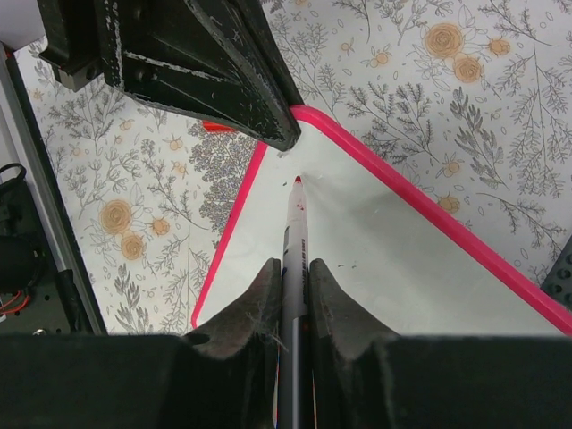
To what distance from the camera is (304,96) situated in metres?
0.420

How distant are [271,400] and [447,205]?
338 millimetres

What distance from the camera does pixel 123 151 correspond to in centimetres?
45.0

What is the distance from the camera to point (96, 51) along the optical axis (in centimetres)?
16.5

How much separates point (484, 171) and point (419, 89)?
0.107 metres

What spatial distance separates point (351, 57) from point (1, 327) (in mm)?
496

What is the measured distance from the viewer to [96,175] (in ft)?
1.483

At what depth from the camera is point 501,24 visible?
39.2 centimetres

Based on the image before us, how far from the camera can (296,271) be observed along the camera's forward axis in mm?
135

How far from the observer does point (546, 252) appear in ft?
1.168

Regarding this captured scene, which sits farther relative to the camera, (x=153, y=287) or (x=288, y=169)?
(x=153, y=287)

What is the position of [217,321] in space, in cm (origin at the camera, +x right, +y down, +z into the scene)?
(-1.5, 2.4, 8.7)

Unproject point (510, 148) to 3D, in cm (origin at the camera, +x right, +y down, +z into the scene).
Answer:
(22.2, -6.5, 37.4)

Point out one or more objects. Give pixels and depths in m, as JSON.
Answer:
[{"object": "white marker", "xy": [294, 223], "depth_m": 0.159}]

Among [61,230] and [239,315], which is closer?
[239,315]

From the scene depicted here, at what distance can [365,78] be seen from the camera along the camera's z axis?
0.410 meters

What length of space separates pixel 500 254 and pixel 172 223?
0.338 m

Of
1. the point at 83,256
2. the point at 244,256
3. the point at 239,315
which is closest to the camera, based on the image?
the point at 239,315
